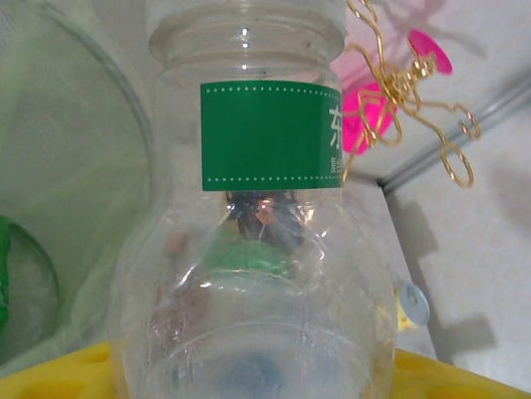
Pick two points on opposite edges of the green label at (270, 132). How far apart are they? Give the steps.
True size: about 2.2 cm
Edges: (270, 80), (272, 188)
Size in pixels = sqrt((272 - 270)^2 + (188 - 80)^2) = 108 px
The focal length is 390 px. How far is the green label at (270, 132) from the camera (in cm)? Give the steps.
Depth = focal length * true size / size in pixels = 390 * 2.2 / 108 = 7.9 cm
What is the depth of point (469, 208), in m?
0.76
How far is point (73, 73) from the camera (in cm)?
23.8
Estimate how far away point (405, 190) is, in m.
0.89
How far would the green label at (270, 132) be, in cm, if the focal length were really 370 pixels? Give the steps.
Depth = focal length * true size / size in pixels = 370 * 2.2 / 108 = 7.5 cm
